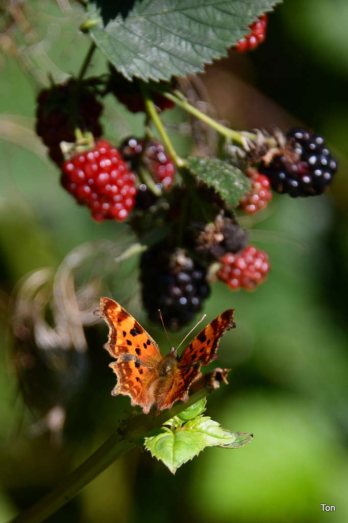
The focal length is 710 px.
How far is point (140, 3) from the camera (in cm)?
20.5
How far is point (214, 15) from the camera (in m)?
0.205
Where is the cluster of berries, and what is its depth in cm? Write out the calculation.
Position in the image: (121, 195)
Edges: (37, 130), (267, 256)
Size in pixels = √((267 − 37)² + (256 − 130)²) = 262 px
Actual size ≈ 8.2 cm
Distance = focal length × actual size ÷ size in pixels = 710 × 8.2 ÷ 262 = 22.2 cm
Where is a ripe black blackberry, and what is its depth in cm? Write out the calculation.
Position in the image: (172, 285)
Edges: (159, 242), (184, 324)
Size in pixels = √((184 − 159)² + (324 − 242)²) = 86 px
Actual size ≈ 2.8 cm
Distance = focal length × actual size ÷ size in pixels = 710 × 2.8 ÷ 86 = 23.1 cm
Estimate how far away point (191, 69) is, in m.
0.207
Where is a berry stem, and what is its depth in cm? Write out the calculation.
Position in the image: (213, 122)
Edges: (154, 88), (275, 146)
Size in pixels = √((275 − 154)² + (146 − 88)²) = 134 px
Actual size ≈ 4.1 cm
Distance = focal length × actual size ÷ size in pixels = 710 × 4.1 ÷ 134 = 21.7 cm
